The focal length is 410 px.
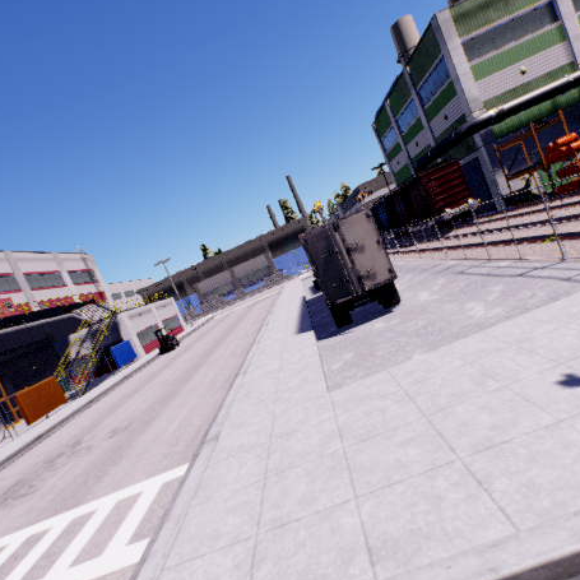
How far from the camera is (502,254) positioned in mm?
15156

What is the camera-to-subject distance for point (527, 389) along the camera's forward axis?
5424 millimetres

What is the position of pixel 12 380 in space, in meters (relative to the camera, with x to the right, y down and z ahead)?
(-23.59, 7.75, 33.53)

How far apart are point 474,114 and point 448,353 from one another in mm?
29390

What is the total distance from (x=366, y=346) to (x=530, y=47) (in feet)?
101

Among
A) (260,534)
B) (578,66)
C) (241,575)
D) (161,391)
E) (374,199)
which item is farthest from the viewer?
(374,199)

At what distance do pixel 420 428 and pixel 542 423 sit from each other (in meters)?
1.47

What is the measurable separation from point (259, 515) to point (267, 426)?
114 inches

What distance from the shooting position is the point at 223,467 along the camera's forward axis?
6.88 metres

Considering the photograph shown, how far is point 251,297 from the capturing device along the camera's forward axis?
237 feet

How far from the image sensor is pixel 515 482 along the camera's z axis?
3879 mm

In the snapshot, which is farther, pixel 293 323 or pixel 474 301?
pixel 293 323

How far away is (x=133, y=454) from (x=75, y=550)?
402 centimetres

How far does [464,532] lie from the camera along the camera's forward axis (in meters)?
3.54

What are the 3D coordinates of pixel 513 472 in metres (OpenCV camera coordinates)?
(2.21, 1.82, 4.02)

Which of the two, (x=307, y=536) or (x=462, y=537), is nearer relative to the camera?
(x=462, y=537)

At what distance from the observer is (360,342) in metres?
13.1

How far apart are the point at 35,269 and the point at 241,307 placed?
2446 centimetres

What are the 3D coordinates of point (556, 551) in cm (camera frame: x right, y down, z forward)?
(198, 195, 301)

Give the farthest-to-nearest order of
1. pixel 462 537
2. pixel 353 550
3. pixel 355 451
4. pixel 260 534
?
pixel 355 451
pixel 260 534
pixel 353 550
pixel 462 537

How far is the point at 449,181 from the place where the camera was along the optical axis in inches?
1252

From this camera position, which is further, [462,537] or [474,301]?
[474,301]

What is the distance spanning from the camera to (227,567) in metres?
4.30
